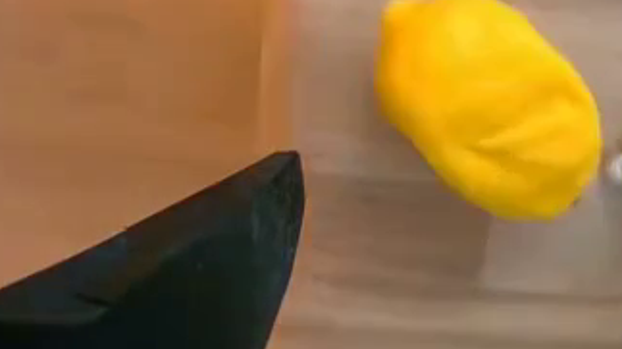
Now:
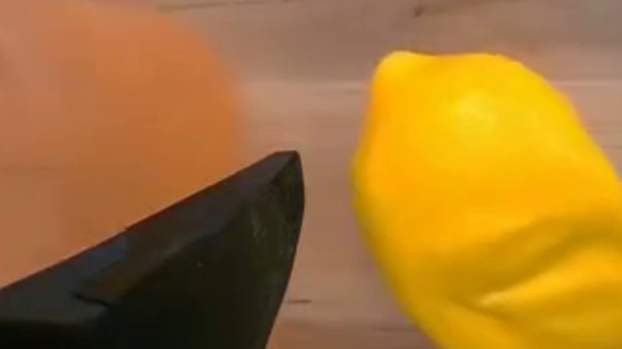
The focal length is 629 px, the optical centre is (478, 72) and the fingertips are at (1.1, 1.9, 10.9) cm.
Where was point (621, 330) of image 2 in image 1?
[578, 158]
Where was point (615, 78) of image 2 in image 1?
[576, 12]
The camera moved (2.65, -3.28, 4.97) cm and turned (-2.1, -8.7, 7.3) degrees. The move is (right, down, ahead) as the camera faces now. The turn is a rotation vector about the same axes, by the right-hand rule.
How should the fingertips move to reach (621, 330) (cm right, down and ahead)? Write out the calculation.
Match in image 1: (578, 158)
Lens distortion: small
Without the rotation = (578, 158) rotated by (2.1, 8.7, -7.3) degrees = (687, 117)
Shift in y = 117 − 330 = -213 px
Pixels from centre = 117 − 72 = 45 px
Depth = (focal length × move down − pixels from centre × move ahead) ÷ shift = (629 × (-3.28) − 45 × 4.97) ÷ (-213) = (-2063.12 − 223.65) ÷ (-213) = -2286.77 ÷ (-213) = 10.7 cm
Right of the camera = (x − centre x) × depth ÷ focal length = (621 − 478) × 10.7 ÷ 629 = 2.4 cm
Down from the camera = (y − centre y) × depth ÷ focal length = (330 − 72) × 10.7 ÷ 629 = 4.4 cm
Offset = (right, down, depth) − fingertips = (2.4, 4.4, 10.7) − (1.1, 1.9, 10.9) = (1.3, 2.5, -0.2) cm
Between the fingers? no
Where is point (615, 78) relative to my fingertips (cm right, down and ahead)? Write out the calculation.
Match in image 1: (576, 12)
Lens distortion: small
Without the rotation = (576, 12) rotated by (2.1, 8.7, -7.3) degrees = (667, -33)
Shift in y = -33 − 78 = -111 px
Pixels from centre = -33 − 72 = -105 px
Depth = (focal length × move down − pixels from centre × move ahead) ÷ shift = (629 × (-3.28) − (-105) × 4.97) ÷ (-111) = (-2063.12 − (-521.85)) ÷ (-111) = -1541.27 ÷ (-111) = 13.9 cm
Right of the camera = (x − centre x) × depth ÷ focal length = (615 − 478) × 13.9 ÷ 629 = 3.0 cm
Down from the camera = (y − centre y) × depth ÷ focal length = (78 − 72) × 13.9 ÷ 629 = 0.1 cm
Offset = (right, down, depth) − fingertips = (3.0, 0.1, 13.9) − (1.1, 1.9, 10.9) = (1.9, -1.8, 3.0) cm
Between the fingers? no
